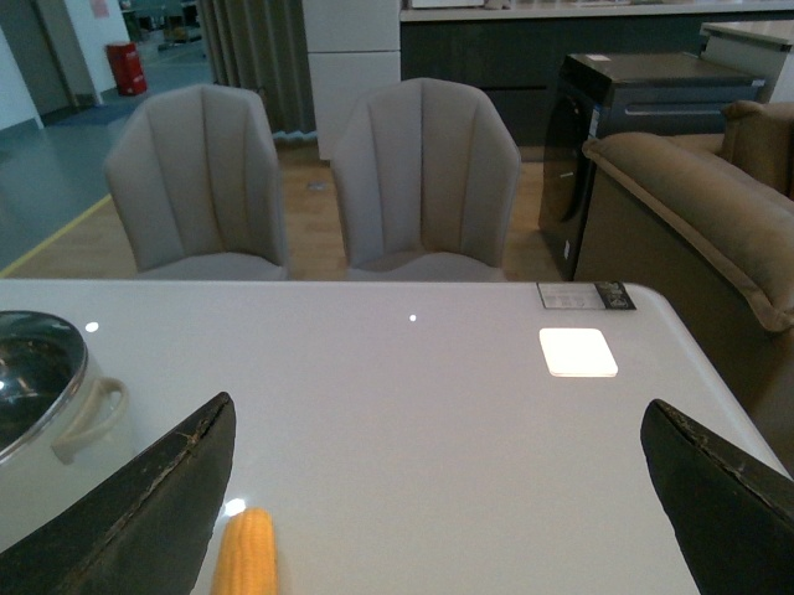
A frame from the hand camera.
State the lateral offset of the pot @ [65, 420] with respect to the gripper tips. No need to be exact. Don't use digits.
left: twenty-seven centimetres

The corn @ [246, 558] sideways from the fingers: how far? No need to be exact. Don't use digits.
left: twelve centimetres

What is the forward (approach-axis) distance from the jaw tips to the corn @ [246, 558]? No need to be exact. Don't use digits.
fifteen centimetres

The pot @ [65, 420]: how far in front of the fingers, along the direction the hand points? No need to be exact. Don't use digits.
twenty-one centimetres

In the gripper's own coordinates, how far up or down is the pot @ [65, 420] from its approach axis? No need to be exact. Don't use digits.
down: twenty centimetres

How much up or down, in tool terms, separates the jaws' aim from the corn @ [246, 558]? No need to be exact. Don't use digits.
down: twenty-eight centimetres

